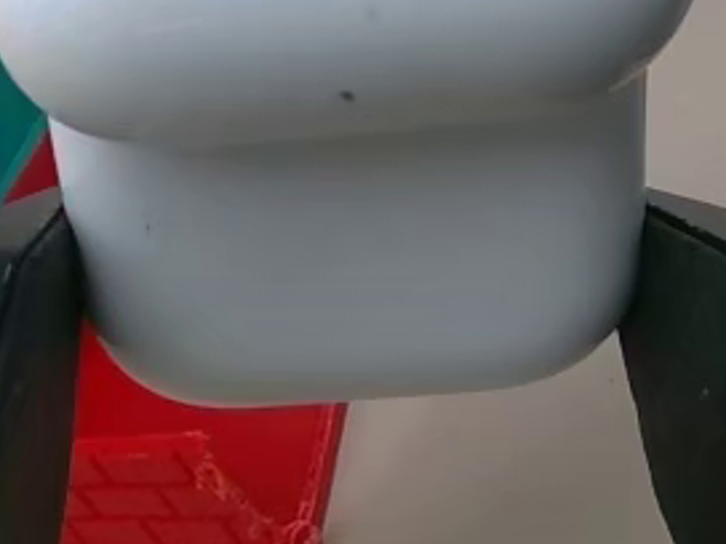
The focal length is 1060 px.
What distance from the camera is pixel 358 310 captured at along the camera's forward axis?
0.293 ft

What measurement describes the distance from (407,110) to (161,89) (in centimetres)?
1.7

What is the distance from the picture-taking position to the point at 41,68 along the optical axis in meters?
0.071

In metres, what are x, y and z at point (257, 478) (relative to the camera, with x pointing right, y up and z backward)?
(-0.017, -0.033, -0.173)

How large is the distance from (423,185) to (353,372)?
0.018 m

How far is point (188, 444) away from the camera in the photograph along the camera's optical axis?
15.0cm

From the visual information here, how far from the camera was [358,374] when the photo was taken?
0.092m

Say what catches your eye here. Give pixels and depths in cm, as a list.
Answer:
- glossy white case [345,97]: 7.3 cm

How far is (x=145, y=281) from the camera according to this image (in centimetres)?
8.8

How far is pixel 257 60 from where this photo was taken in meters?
0.071

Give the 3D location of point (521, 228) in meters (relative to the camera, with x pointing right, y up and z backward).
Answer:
(0.013, 0.004, -0.087)

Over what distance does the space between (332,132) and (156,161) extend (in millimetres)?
15

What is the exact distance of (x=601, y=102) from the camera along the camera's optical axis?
0.083 m

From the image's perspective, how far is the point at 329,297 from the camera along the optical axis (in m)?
0.088

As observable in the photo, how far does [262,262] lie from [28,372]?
21 millimetres
